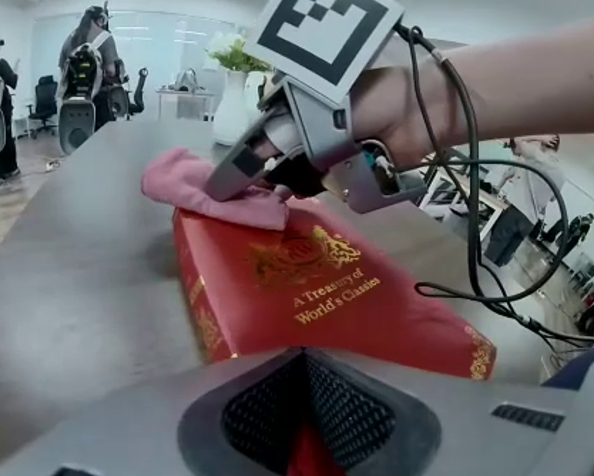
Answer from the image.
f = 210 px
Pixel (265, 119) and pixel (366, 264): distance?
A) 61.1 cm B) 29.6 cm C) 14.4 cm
C)
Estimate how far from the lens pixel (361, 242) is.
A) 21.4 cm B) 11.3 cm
A)
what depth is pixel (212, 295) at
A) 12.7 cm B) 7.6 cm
A)
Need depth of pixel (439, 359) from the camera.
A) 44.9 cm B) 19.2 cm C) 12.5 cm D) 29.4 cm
C)
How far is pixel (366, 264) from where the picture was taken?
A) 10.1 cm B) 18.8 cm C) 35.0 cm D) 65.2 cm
B)
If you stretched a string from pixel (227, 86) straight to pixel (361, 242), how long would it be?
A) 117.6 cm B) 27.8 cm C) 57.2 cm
C)
